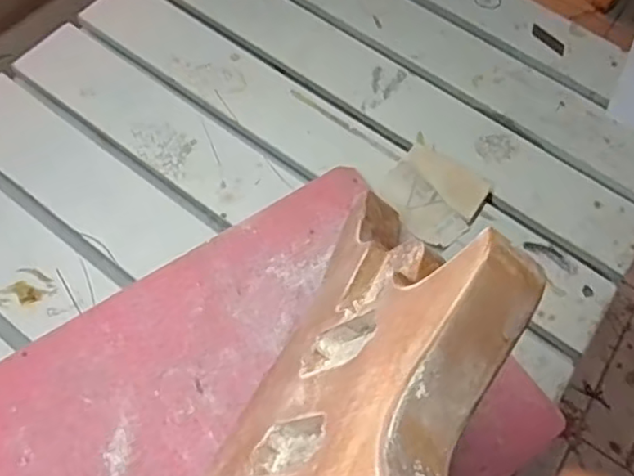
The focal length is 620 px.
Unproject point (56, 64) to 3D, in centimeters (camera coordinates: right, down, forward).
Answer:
(-30.7, -20.5, 71.6)

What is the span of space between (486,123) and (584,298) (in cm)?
22.3

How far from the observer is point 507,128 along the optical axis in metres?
0.722

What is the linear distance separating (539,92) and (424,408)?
0.536m

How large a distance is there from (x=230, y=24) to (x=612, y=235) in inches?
19.86

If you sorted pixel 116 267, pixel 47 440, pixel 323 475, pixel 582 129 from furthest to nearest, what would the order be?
1. pixel 582 129
2. pixel 116 267
3. pixel 47 440
4. pixel 323 475

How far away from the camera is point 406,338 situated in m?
0.351

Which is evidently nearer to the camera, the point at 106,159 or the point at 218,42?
the point at 106,159

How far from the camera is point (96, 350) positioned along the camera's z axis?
0.565 metres

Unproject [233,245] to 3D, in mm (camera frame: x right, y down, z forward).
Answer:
(-84, 7, 619)

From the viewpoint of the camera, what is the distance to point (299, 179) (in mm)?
671

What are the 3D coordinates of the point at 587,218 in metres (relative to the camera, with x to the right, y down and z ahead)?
(0.292, -0.021, 0.671)

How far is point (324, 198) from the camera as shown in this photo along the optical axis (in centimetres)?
64.9

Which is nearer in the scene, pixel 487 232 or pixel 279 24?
pixel 487 232

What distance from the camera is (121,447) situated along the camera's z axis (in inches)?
21.04

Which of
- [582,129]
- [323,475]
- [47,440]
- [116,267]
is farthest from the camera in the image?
[582,129]

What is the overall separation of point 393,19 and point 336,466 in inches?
23.82

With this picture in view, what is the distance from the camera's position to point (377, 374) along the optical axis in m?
0.354

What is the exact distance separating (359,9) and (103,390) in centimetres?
54.2

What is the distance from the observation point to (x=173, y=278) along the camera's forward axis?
0.602m

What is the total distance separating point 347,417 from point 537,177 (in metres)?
0.438

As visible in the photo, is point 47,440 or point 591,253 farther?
point 591,253

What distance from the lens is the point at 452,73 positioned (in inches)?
29.55
